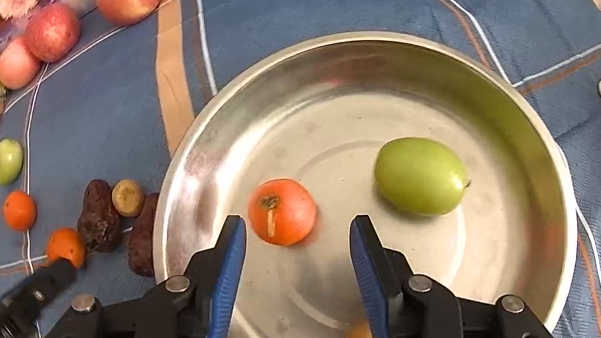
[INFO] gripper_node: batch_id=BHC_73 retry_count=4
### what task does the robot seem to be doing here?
picking or placing fruit

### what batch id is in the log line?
BHC_73

### Identify the one closer to the camera: the round shiny steel pan located at (400, 42) or the bigger green fruit located at (420, 176). Reply in plain English.
The bigger green fruit is nearer.

### How wide does the stemmed orange mandarin located at (281, 211) measure? Reply in plain English.
Around 38 mm, I'd say.

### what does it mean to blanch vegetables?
boil briefly, then chill in ice water

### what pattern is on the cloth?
white and brown lines on blue

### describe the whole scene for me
A round, shiny metal pan sits on a blue patterned cloth with an orange fruit and a green fruit inside, plus part of something orange-yellow near the bottom edge. More fruit lies on the cloth to the left, including small orange ones, dark wrinkled ones and reddish ones at the top. Black gripper fingers with blue inner faces reach in from the bottom.

